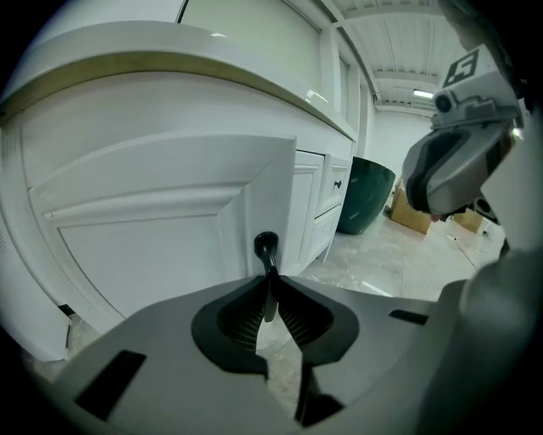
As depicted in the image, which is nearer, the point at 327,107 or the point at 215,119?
the point at 215,119

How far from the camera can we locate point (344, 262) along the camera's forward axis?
0.824 meters

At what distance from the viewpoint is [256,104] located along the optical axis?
169mm

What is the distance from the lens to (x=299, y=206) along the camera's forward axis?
0.362 metres

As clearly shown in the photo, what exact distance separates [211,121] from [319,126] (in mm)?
303

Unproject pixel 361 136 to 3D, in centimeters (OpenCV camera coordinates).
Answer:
(205.7, -182.8, 230.6)

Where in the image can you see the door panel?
(153, 228)

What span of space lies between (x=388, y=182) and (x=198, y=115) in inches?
49.03

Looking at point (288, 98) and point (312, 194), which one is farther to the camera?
point (312, 194)

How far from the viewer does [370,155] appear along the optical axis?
2.853 meters

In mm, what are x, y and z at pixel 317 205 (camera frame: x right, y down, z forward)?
(166, -38, 443)

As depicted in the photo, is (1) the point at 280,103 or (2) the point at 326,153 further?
(2) the point at 326,153

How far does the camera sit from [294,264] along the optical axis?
48.6 cm

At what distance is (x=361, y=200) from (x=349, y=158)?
0.546m

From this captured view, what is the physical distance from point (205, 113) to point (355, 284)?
3.241ft

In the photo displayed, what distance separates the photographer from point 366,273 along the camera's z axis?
72.4 cm

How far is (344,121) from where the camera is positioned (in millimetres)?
383

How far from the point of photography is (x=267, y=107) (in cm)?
18.4
